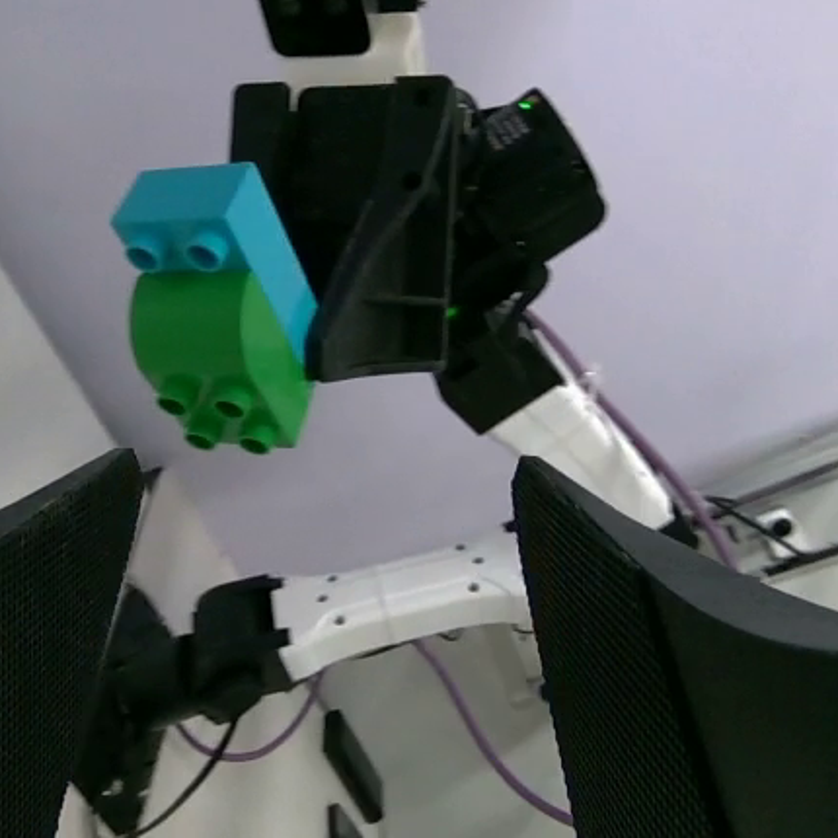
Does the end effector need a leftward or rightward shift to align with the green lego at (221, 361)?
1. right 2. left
2. left
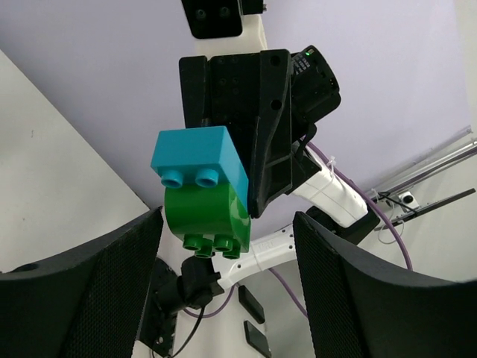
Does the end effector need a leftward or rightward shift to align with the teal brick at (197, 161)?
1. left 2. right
1. left
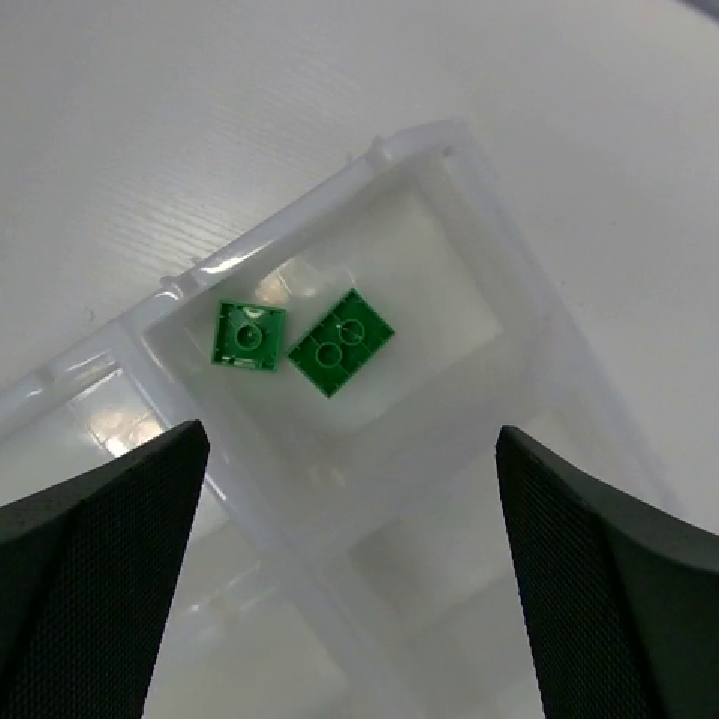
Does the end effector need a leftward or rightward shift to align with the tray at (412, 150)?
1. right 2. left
1. right
